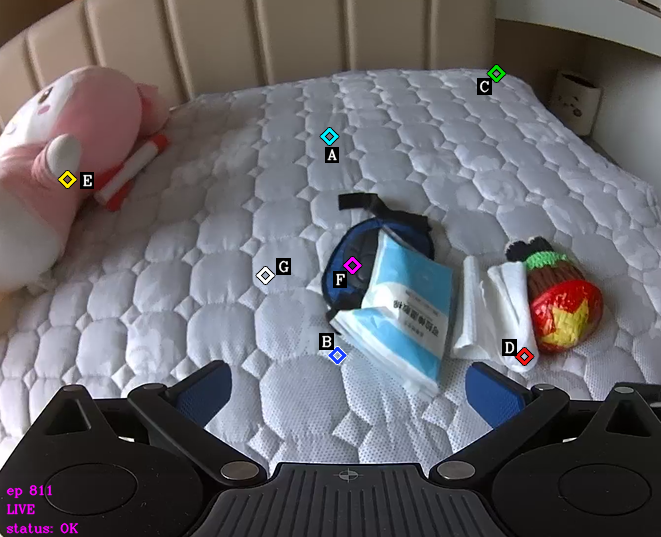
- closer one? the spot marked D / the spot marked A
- The spot marked D.
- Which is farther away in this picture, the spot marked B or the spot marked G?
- The spot marked G.
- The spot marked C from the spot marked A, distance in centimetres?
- 47.8 centimeters.
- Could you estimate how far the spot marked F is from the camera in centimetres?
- 35.2 centimeters.
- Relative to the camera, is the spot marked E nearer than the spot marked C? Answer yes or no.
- Yes.
